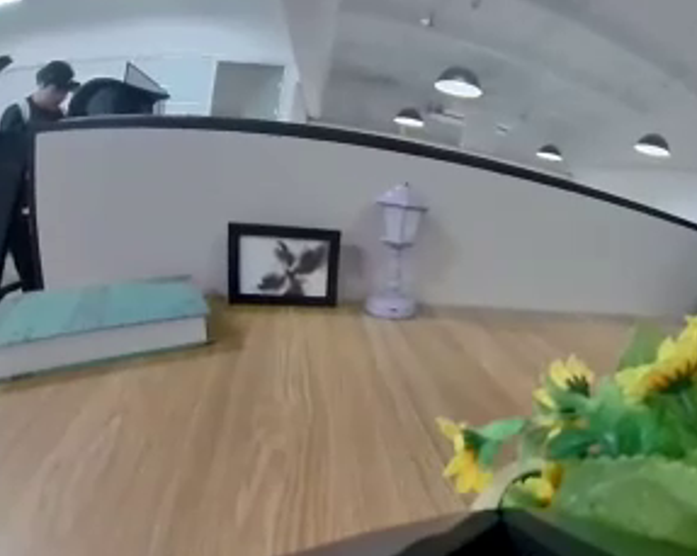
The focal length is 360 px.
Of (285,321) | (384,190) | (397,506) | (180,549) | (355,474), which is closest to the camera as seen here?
(180,549)

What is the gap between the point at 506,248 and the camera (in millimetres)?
587

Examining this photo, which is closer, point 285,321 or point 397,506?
point 397,506

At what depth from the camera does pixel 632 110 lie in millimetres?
4541

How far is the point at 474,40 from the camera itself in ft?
14.586

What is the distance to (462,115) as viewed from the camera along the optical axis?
19.266ft

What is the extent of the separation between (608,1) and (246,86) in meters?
4.164

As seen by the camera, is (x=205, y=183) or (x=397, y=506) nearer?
(x=397, y=506)

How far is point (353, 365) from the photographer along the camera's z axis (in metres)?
0.383

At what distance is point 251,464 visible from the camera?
9.27 inches

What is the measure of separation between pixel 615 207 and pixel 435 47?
5.356 m

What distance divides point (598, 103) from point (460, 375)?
656.2 cm

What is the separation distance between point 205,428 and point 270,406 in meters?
0.055

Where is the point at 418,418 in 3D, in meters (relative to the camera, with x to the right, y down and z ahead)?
(0.054, 0.117, 0.289)

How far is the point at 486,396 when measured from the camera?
0.322 metres

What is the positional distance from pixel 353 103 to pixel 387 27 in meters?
1.474

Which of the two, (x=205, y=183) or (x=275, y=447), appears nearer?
(x=275, y=447)

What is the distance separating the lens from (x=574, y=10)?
3.187m

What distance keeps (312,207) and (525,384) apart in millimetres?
377

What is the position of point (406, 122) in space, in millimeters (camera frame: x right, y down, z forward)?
(862, -2661, 6155)

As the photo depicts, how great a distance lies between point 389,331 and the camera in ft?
1.585

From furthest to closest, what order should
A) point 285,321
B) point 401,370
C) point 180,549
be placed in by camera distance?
point 285,321
point 401,370
point 180,549

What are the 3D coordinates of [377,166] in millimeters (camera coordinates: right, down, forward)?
(37, -162, 541)
